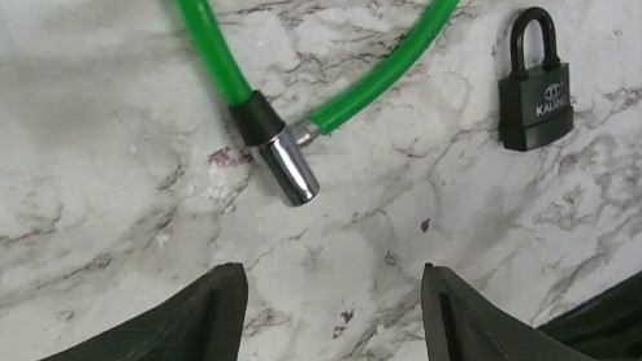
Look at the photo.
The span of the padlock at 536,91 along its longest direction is 3.5in.
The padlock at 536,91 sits 13.0in from the camera.
